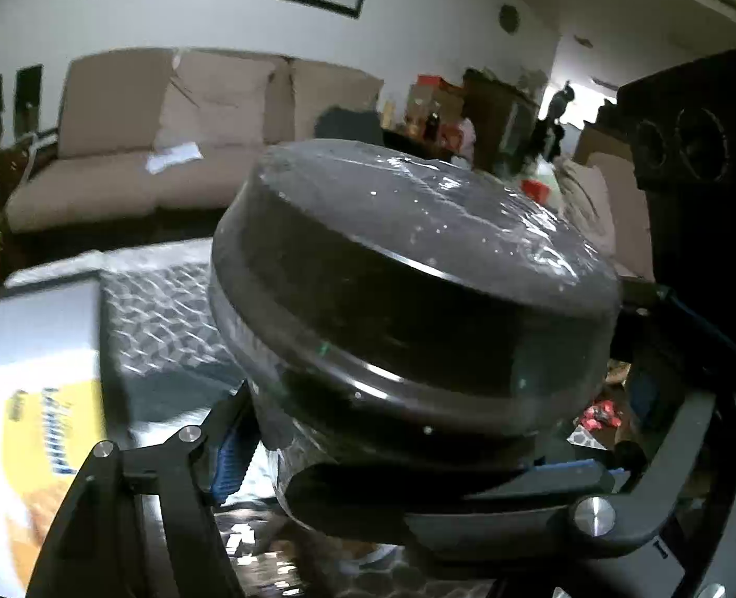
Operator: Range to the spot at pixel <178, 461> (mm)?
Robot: 65 millimetres
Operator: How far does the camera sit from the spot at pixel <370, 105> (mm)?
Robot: 1599 millimetres
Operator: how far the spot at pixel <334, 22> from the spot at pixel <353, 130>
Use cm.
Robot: 78.8 centimetres
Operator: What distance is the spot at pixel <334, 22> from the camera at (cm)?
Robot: 139.1 centimetres
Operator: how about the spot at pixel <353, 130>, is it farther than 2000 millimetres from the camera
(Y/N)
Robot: N
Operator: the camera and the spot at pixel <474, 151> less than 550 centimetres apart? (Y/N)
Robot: Y
